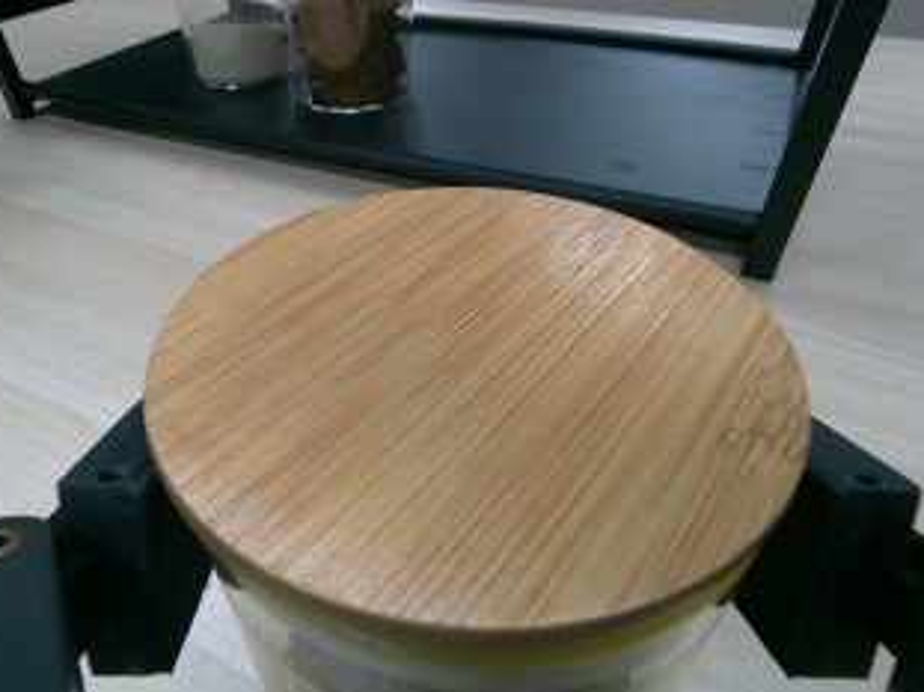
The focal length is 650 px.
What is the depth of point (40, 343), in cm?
21.1
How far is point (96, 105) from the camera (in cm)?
33.9
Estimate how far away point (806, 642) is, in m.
0.068
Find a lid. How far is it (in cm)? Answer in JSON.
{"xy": [479, 402], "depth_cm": 5.5}
